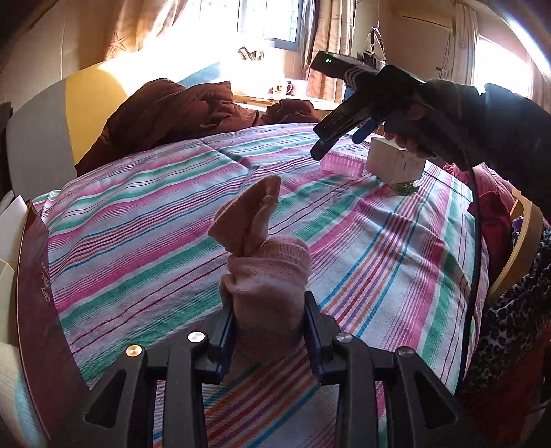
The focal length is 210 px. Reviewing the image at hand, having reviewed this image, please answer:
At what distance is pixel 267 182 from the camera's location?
0.113m

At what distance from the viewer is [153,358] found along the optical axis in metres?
0.062

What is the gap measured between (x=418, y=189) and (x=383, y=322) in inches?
10.35

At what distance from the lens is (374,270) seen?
148mm

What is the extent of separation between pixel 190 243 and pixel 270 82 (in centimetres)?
134.5

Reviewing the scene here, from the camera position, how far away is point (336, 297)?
12.8 cm

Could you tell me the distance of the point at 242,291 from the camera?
0.304 ft

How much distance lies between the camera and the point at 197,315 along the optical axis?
11.3 centimetres

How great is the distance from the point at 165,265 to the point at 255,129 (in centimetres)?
40.0

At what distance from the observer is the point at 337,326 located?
3.30 inches

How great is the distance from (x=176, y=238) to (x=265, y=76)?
4.344ft

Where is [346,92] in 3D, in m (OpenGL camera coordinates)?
(0.666, 1.303, -1.441)

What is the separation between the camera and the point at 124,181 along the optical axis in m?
0.234

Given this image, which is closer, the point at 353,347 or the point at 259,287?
the point at 353,347

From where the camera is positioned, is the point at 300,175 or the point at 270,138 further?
the point at 270,138

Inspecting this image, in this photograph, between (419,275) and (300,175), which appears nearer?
(419,275)

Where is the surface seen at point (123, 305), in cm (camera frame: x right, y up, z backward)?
(-9.7, -4.2, -10.9)
